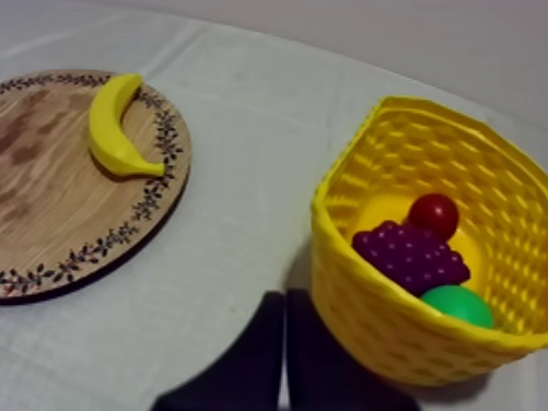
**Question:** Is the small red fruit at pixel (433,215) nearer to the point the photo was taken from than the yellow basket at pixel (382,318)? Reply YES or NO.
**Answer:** NO

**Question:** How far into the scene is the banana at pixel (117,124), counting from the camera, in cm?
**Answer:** The banana at pixel (117,124) lies at roughly 36.4 cm from the camera.

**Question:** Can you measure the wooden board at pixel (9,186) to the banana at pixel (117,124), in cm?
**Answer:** The distance of the wooden board at pixel (9,186) from the banana at pixel (117,124) is about 11.6 cm.

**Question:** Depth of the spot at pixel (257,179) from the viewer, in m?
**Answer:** The spot at pixel (257,179) has a depth from the camera of 0.387 m.

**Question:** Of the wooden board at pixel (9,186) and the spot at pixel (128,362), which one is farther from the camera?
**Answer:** For the spot at pixel (128,362) versus the wooden board at pixel (9,186), the deeper object is the wooden board at pixel (9,186).

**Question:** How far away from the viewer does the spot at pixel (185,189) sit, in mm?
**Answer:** Along the camera's viewing axis, the spot at pixel (185,189) is 362 mm out.

